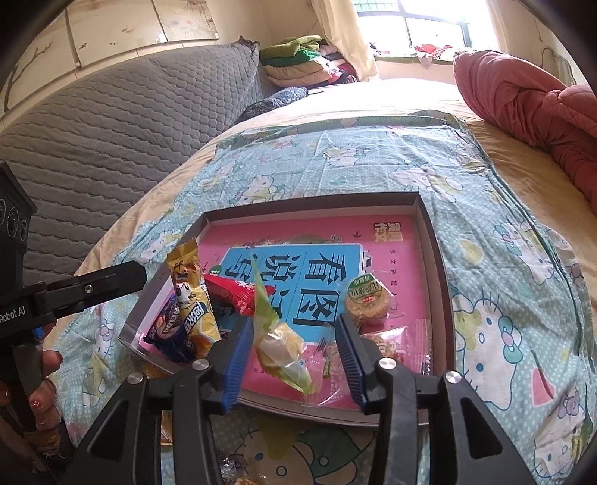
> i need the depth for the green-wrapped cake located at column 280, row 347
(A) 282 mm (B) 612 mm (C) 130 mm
C
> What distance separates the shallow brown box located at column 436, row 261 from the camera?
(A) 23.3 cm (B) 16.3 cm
B
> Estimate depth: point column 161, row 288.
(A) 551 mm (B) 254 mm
B
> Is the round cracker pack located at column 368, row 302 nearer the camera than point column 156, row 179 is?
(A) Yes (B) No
A
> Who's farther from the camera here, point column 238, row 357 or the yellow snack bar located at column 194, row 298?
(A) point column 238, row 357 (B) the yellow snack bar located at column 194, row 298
B
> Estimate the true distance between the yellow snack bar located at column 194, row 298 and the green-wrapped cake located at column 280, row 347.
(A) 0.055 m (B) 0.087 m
B
